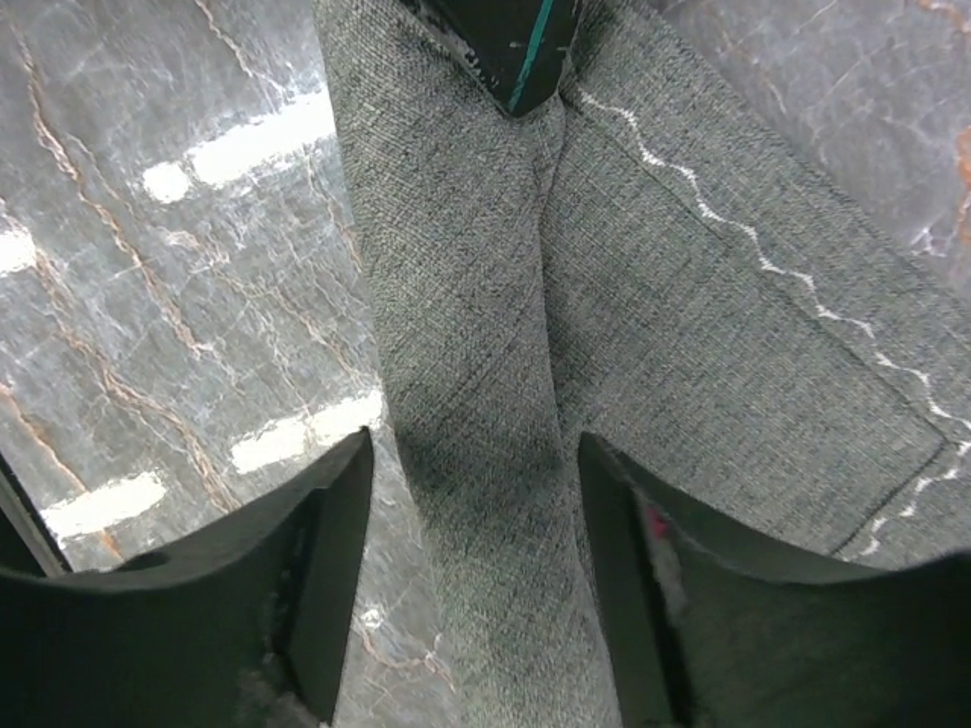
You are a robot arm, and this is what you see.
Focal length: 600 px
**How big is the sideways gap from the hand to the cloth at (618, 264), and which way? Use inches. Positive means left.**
-1.6

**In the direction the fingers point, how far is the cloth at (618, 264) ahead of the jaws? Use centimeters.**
4.9

